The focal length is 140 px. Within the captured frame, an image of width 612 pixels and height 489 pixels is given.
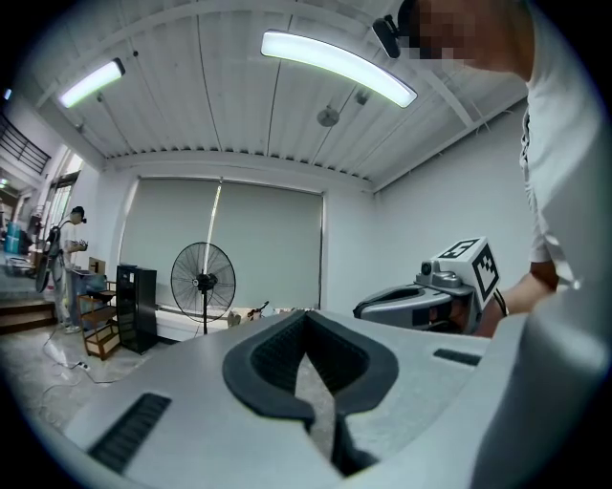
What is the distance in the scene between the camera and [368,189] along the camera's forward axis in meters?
2.513

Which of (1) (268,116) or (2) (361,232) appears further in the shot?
(2) (361,232)

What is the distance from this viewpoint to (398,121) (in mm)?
1244

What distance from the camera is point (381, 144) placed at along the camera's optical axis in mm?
1662

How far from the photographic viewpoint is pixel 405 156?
1.757 m

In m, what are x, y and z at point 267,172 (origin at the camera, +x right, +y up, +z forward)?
(-0.600, 1.063, 2.137)

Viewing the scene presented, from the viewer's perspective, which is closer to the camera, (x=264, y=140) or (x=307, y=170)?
(x=264, y=140)

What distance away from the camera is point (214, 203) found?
2.014 metres

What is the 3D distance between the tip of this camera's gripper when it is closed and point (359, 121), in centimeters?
201.7

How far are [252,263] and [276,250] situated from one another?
0.399 meters

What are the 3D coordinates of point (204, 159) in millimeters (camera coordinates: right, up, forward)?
(-1541, 1211, 1774)

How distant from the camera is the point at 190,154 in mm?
1720

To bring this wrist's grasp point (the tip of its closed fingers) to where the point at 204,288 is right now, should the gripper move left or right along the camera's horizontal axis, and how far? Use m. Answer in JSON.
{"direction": "left", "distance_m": 0.998}

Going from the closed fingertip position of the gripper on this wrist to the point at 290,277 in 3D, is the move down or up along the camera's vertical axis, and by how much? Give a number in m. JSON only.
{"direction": "down", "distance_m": 0.531}

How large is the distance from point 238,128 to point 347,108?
1349 millimetres

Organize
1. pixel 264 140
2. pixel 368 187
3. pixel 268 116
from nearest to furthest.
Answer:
pixel 268 116 → pixel 264 140 → pixel 368 187

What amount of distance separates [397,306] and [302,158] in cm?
239.4

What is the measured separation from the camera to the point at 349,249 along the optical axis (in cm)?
226.5

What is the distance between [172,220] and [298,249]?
2.081 meters

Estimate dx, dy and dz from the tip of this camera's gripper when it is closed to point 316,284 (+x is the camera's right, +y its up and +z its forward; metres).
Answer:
(0.166, -0.663, 2.097)

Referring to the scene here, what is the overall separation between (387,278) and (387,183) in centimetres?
162.7

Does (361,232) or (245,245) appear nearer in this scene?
(245,245)

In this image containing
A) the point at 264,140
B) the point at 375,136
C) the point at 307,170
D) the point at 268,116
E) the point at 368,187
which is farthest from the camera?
the point at 368,187

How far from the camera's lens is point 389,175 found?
210.3 cm

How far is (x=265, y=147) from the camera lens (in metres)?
1.868

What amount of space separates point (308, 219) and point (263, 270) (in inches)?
43.10

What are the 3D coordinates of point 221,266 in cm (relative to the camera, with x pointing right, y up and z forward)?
(-82.8, -27.9, 129.8)
